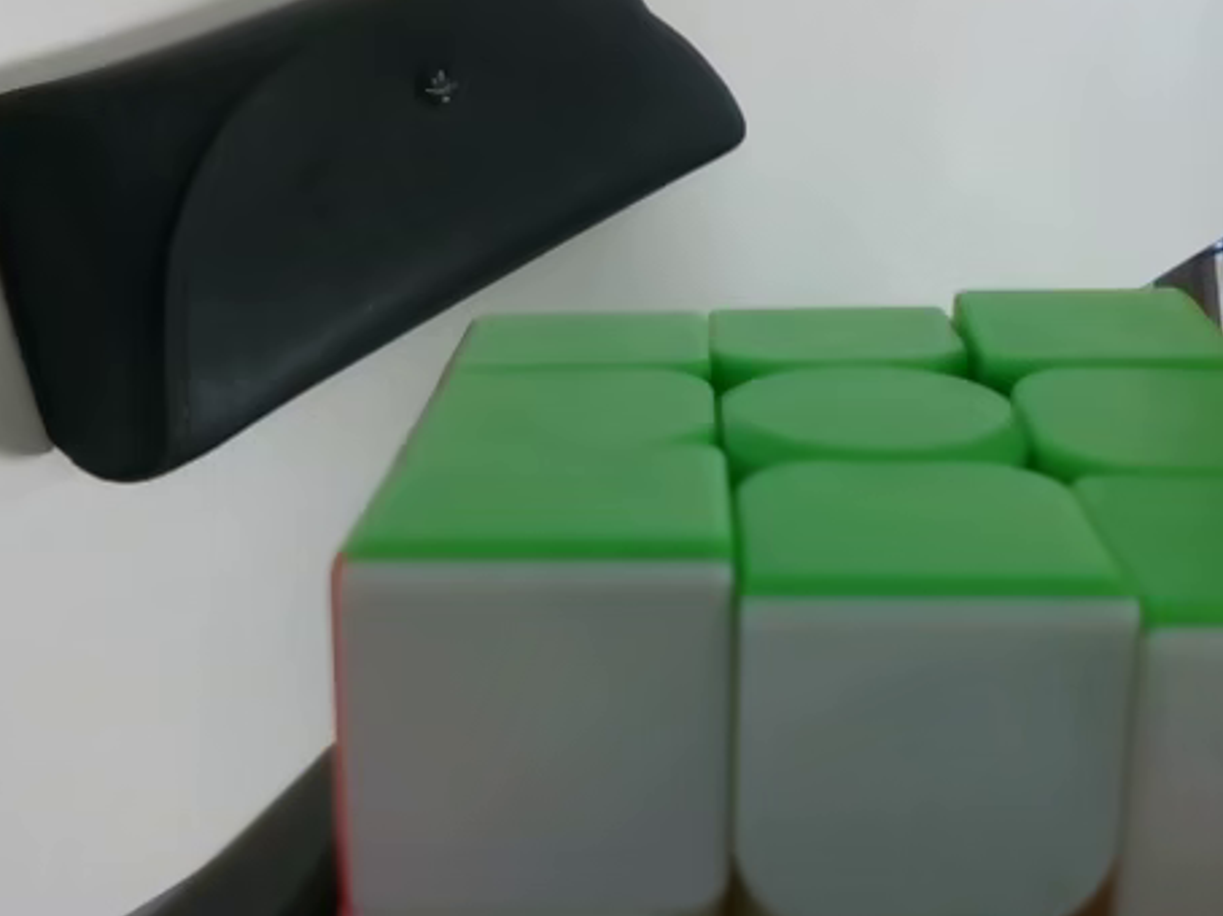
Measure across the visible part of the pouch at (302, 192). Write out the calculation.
Real size ≈ 16.3 cm
Opposite edges: (1, 298), (697, 54)
Size in pixels = sqrt((697 - 1)^2 + (298 - 54)^2) = 738 px
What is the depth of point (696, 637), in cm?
7.2
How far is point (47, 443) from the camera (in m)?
0.315
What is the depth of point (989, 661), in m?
0.072
